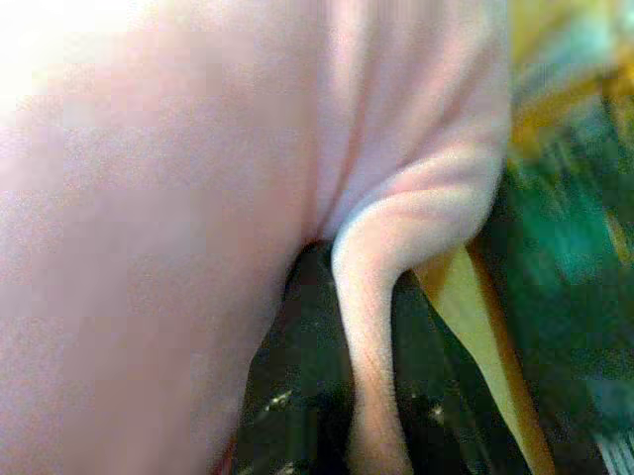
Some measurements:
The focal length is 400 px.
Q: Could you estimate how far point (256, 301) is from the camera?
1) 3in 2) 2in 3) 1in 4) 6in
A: 1
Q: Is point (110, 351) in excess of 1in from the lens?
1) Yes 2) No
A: 1
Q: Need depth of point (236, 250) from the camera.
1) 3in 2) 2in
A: 1
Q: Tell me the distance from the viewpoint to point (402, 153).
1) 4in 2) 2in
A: 1
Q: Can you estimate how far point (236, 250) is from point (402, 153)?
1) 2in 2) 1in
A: 1
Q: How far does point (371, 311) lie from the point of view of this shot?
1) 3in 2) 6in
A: 1
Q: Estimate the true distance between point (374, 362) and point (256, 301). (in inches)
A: 1in
